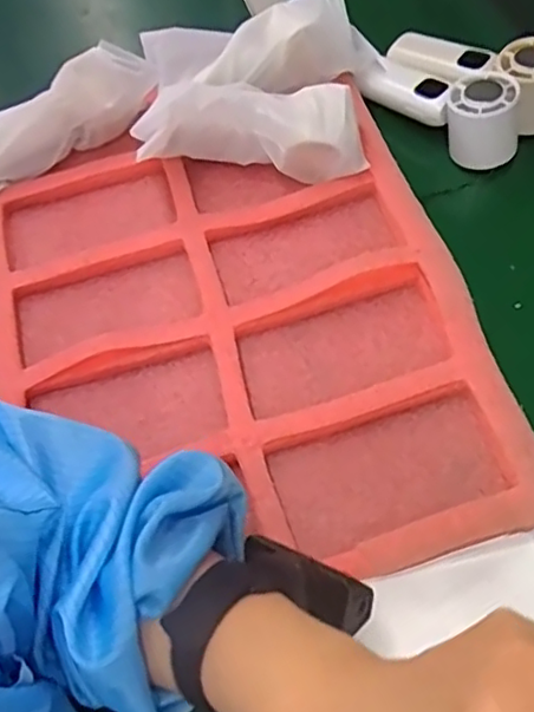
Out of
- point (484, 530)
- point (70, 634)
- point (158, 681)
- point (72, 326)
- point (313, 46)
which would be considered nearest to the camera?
point (70, 634)

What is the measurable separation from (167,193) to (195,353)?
5.93 inches

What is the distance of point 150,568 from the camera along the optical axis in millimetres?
306

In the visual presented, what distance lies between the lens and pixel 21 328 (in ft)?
1.69

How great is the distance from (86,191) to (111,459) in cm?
30.1

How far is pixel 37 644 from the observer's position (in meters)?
0.32

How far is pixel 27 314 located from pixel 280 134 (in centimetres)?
24.1

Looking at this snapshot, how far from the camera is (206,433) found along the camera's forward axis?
0.46 metres

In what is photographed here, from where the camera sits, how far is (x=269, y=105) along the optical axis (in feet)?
1.71

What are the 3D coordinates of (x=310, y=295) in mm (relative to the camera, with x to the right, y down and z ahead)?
(31, -43, 485)

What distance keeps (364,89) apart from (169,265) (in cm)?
23.2

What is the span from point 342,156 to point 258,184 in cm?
7.8

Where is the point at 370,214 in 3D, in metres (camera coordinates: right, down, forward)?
(0.081, -0.112, 0.534)

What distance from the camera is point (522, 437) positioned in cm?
42.1

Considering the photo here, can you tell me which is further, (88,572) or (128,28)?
(128,28)

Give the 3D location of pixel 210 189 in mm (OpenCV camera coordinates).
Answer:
(-46, -138, 561)

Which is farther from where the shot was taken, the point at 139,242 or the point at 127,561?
the point at 139,242

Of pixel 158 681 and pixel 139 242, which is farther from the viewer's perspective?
pixel 139 242

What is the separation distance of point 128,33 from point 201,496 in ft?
1.95

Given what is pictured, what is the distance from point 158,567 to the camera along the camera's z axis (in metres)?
0.31

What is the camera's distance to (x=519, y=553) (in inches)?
15.54

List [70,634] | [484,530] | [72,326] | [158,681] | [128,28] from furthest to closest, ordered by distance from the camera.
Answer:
[128,28], [72,326], [484,530], [158,681], [70,634]

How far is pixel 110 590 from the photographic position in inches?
11.82
